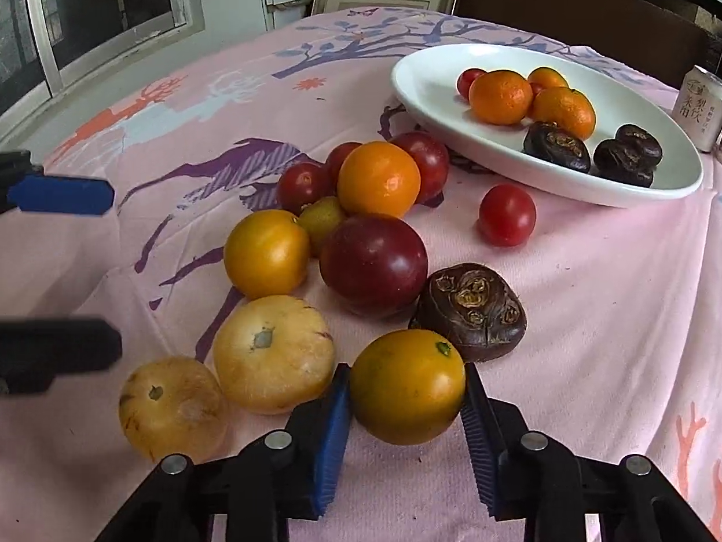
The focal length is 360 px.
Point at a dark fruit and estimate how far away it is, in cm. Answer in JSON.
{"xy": [374, 258], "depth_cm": 12.4}
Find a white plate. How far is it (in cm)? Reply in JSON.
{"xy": [426, 75], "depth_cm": 26.9}
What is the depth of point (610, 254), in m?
0.174
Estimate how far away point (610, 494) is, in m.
0.061
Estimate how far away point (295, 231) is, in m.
0.139
